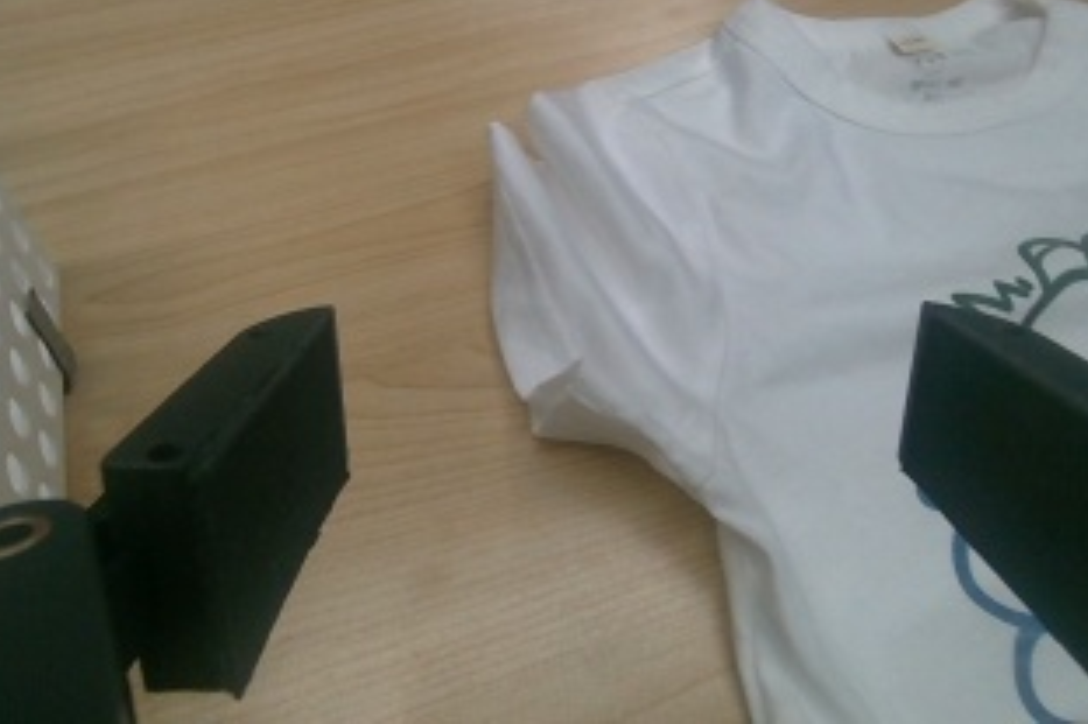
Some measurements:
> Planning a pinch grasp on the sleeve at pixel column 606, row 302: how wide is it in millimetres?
67 mm
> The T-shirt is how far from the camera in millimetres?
273 mm
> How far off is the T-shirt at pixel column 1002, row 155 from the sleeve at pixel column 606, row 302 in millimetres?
163 mm
